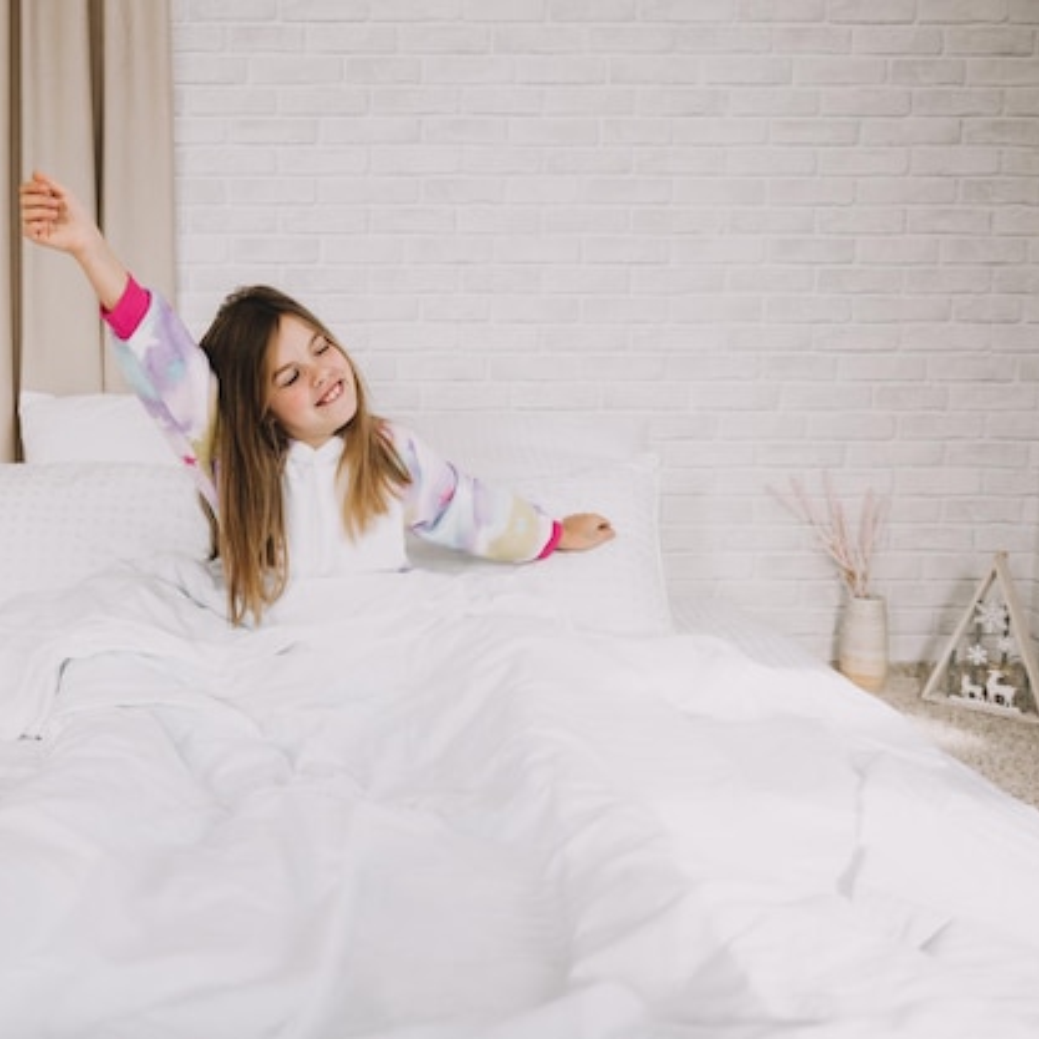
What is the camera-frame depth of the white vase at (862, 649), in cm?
279.5
